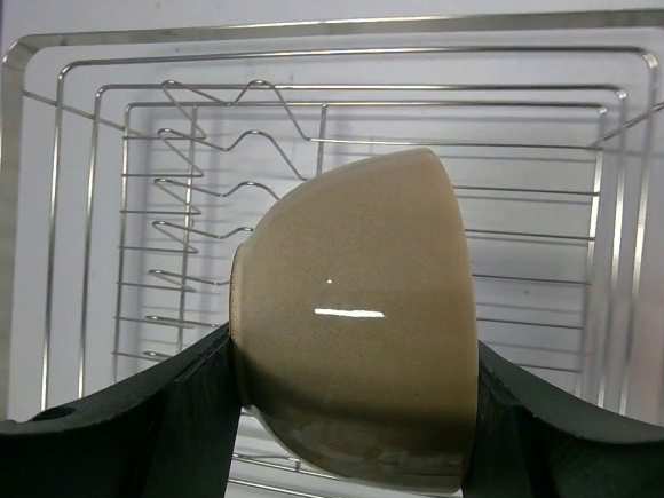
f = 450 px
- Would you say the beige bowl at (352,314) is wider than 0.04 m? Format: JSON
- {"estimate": true}
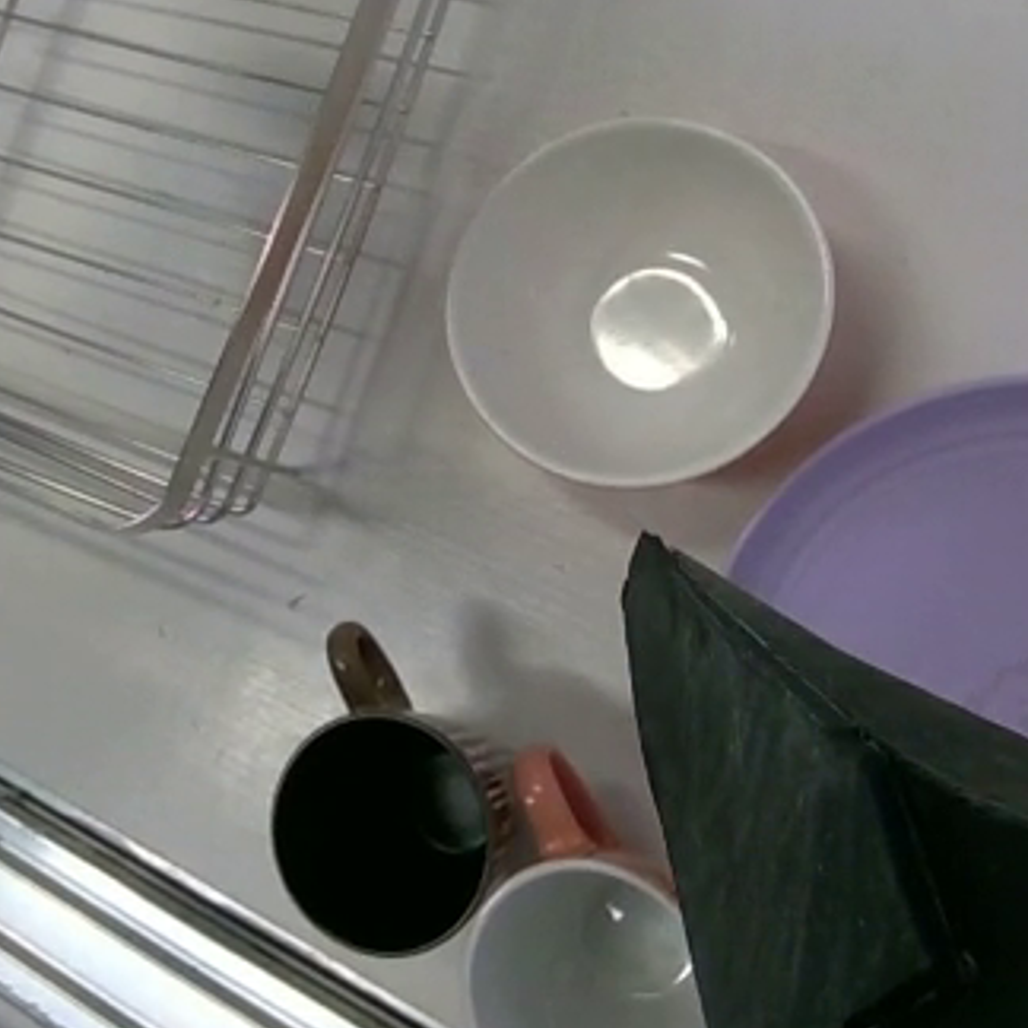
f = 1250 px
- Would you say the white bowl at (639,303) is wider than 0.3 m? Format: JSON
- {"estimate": false}
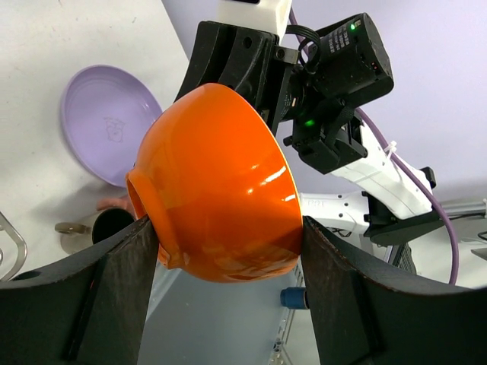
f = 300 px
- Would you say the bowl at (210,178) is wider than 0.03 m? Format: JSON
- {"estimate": true}
